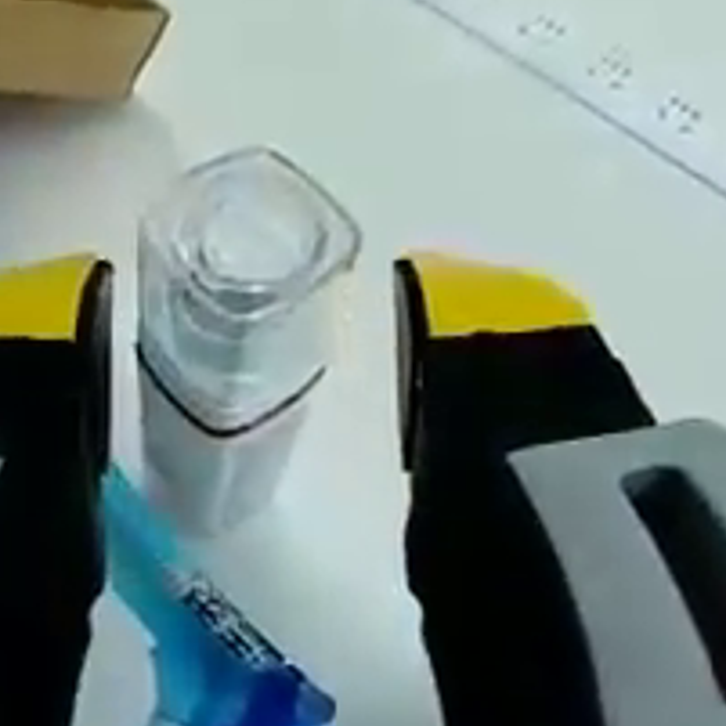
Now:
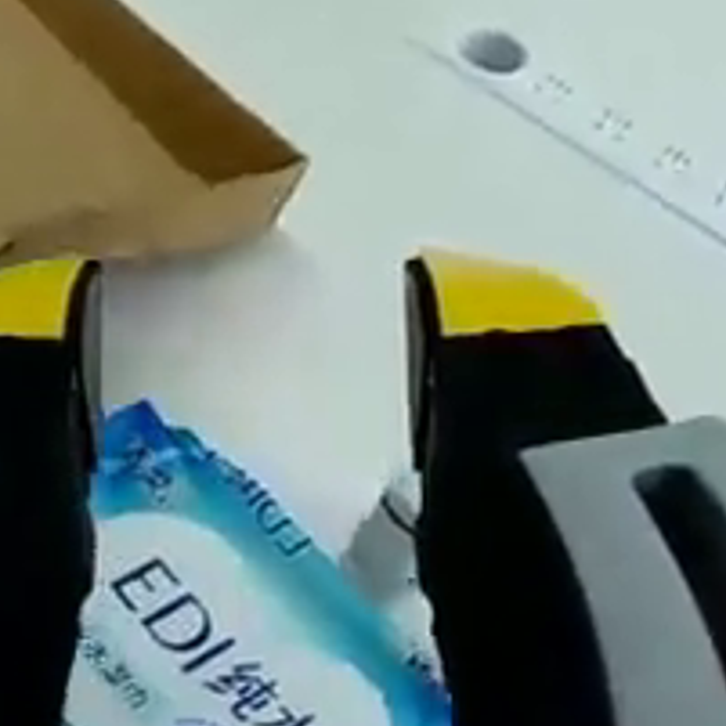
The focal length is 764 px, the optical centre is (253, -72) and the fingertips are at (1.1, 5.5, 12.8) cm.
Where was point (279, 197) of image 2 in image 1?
[138, 57]
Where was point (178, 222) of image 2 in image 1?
[8, 56]
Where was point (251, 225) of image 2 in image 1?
[105, 85]
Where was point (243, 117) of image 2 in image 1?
out of view
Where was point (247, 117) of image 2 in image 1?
out of view
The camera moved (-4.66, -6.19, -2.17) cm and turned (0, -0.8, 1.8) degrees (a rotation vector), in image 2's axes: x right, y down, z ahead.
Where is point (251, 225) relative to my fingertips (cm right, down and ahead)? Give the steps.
In image 1: (105, 85)
Lens distortion: too large to triangulate
Depth by eye ≈ 29.7 cm
Right of the camera ≈ -0.1 cm
Down from the camera ≈ 12.2 cm
Offset = (right, down, depth) − fingertips = (-0.1, 12.2, 29.7) − (1.1, 5.5, 12.8) = (-1.2, 6.7, 16.9) cm
If I closed now, would that point be between the fingertips? no
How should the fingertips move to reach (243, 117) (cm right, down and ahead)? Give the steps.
In image 1: out of view, so can't triangulate
Depth by eye ≈ 32.3 cm
Right of the camera ≈ -0.4 cm
Down from the camera ≈ 8.2 cm
Offset = (right, down, depth) − fingertips = (-0.4, 8.2, 32.3) − (1.1, 5.5, 12.8) = (-1.5, 2.7, 19.5) cm
If I closed now, would that point be between the fingertips? no
